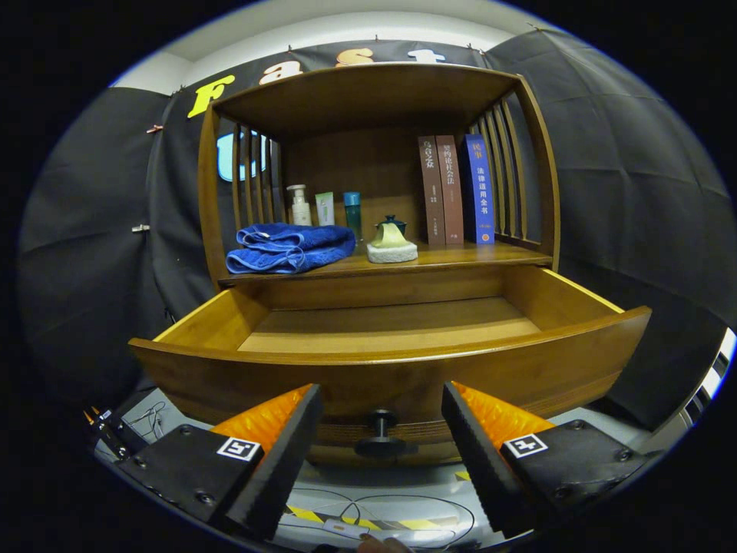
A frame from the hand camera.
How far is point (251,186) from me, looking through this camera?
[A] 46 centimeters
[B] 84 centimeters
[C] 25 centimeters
[A]
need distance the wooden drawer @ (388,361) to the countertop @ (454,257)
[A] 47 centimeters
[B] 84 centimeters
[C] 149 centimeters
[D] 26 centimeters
[D]
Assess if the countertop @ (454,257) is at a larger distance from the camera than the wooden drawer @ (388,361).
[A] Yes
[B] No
[A]
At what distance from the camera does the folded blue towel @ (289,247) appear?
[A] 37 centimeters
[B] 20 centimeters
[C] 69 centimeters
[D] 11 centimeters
[A]
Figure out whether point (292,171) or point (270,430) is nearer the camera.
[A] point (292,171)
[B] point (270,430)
[B]
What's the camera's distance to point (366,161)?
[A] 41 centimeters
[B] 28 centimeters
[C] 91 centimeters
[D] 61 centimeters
[D]
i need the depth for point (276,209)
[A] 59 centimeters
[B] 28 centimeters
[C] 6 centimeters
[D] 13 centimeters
[A]
